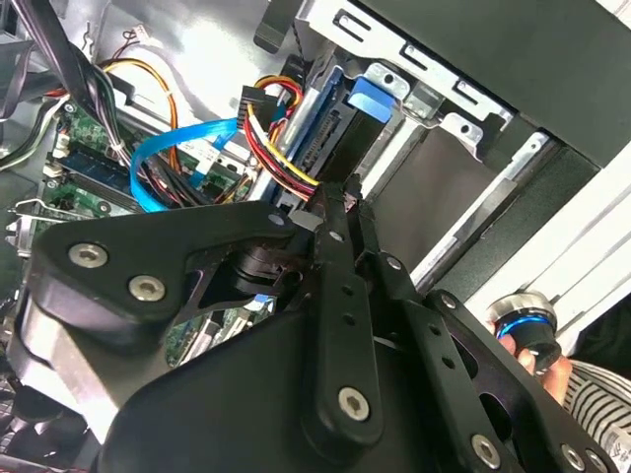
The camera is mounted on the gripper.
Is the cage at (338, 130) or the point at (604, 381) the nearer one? the cage at (338, 130)
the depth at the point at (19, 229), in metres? 0.317 metres
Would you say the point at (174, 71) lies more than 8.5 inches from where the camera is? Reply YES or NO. YES
